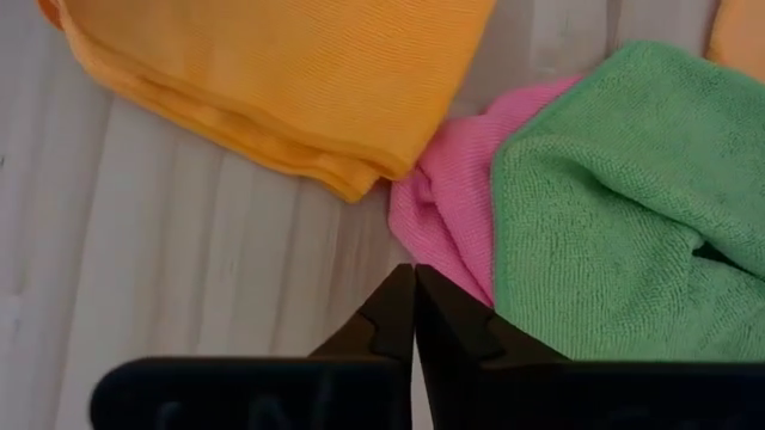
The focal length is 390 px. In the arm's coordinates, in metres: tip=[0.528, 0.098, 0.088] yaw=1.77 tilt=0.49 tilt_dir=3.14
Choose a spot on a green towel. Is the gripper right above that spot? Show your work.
Green towel: pixel (628, 173)
Spot straight below the gripper: (387, 278)
Gap right in the image ~ 0.101 m
Gap up in the image ~ 0.046 m
Image right, in the arm's axes = (cos(yaw), sin(yaw)) = (cos(1.77), sin(1.77)) = (-0.198, 0.980)
Image up, in the arm's axes = (-sin(yaw), cos(yaw)) = (-0.980, -0.198)
Move = gap right * image right + gap up * image up = 0.101 * (-0.198, 0.980) + 0.046 * (-0.980, -0.198) = (-0.065, 0.090) m
Target = tip + move = (0.528, 0.098) + (-0.065, 0.090) = (0.463, 0.188) m
Length of the move = sqrt((-0.065)**2 + 0.090**2) = 0.111 m
Lined up (within 0.02 m)? 0.111 >= 0.02, so no
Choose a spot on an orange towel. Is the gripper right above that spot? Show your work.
Orange towel: pixel (312, 81)
Spot straight below the gripper: (387, 278)
Gap right in the image ~ -0.037 m
Gap up in the image ~ 0.082 m
Image right, in the arm's axes = (cos(yaw), sin(yaw)) = (cos(1.77), sin(1.77)) = (-0.198, 0.980)
Image up, in the arm's axes = (-sin(yaw), cos(yaw)) = (-0.980, -0.198)
Move = gap right * image right + gap up * image up = -0.037 * (-0.198, 0.980) + 0.082 * (-0.980, -0.198) = (-0.073, -0.052) m
Target = tip + move = (0.528, 0.098) + (-0.073, -0.052) = (0.455, 0.046) m
Length of the move = sqrt((-0.073)**2 + (-0.052)**2) = 0.090 m
Lined up (within 0.02 m)? 0.090 >= 0.02, so no
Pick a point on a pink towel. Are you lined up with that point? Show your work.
Pink towel: pixel (439, 220)
Spot straight below the gripper: (387, 278)
Gap right in the image ~ 0.022 m
Gap up in the image ~ 0.027 m
Image right, in the arm's axes = (cos(yaw), sin(yaw)) = (cos(1.77), sin(1.77)) = (-0.198, 0.980)
Image up, in the arm's axes = (-sin(yaw), cos(yaw)) = (-0.980, -0.198)
Move = gap right * image right + gap up * image up = 0.022 * (-0.198, 0.980) + 0.027 * (-0.980, -0.198) = (-0.031, 0.016) m
Target = tip + move = (0.528, 0.098) + (-0.031, 0.016) = (0.497, 0.114) m
Length of the move = sqrt((-0.031)**2 + 0.016**2) = 0.035 m
Lined up (within 0.02 m)? 0.035 >= 0.02, so no
